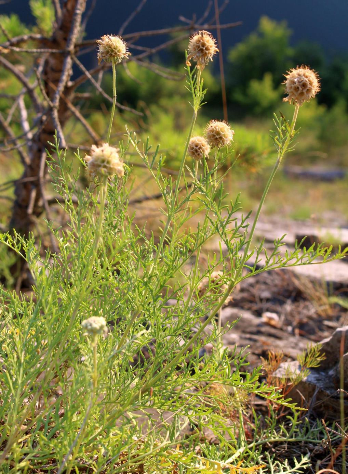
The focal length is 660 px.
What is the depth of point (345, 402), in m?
0.547
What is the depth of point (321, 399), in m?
0.557
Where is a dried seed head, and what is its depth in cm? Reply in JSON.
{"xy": [301, 85], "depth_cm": 42.8}
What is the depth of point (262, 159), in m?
0.828
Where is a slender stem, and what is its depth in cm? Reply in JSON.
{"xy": [168, 221], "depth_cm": 43.2}
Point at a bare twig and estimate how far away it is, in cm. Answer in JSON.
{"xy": [165, 31], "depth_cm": 69.4}
